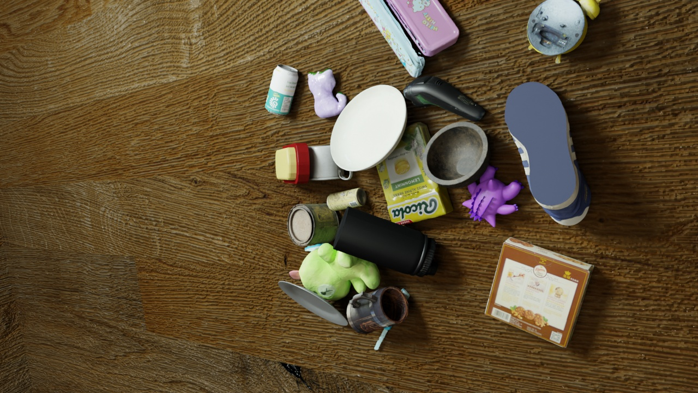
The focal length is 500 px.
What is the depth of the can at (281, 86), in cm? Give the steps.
Opposite edges: (287, 65), (275, 114)
True span across the line of sight ≈ 11.0 cm
Apparent span = √((287 − 275)² + (114 − 65)²) = 50 px
Distance = focal length × true span / apparent span = 500 × 11.0 / 50 = 110.0 cm
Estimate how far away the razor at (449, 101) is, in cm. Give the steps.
Opposite edges: (403, 89), (485, 111)
True span across the line of sight ≈ 15.3 cm
Apparent span = √((485 − 403)² + (111 − 89)²) = 85 px
Distance = focal length × true span / apparent span = 500 × 15.3 / 85 = 90.0 cm
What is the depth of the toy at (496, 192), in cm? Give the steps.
Opposite edges: (496, 168), (469, 212)
True span across the line of sight ≈ 9.0 cm
Apparent span = √((496 − 469)² + (212 − 168)²) = 52 px
Distance = focal length × true span / apparent span = 500 × 9.0 / 52 = 86.5 cm
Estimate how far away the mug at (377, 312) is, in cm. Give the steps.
Opposite edges: (346, 318), (407, 300)
True span across the line of sight ≈ 12.8 cm
Apparent span = √((407 − 346)² + (318 − 300)²) = 64 px
Distance = focal length × true span / apparent span = 500 × 12.8 / 64 = 100.0 cm
